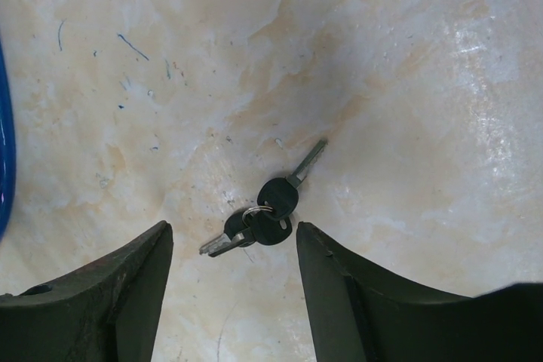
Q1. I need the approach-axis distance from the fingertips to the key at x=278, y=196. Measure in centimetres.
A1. Approx. 3.4 centimetres.

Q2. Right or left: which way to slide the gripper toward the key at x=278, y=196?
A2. Right, that's it.

